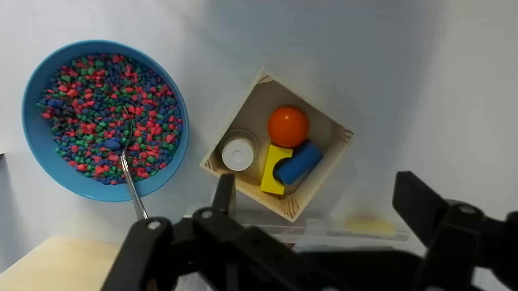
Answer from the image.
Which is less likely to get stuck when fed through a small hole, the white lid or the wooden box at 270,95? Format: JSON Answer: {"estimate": "the white lid"}
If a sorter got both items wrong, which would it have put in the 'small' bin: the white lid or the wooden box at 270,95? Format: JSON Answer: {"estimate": "the wooden box"}
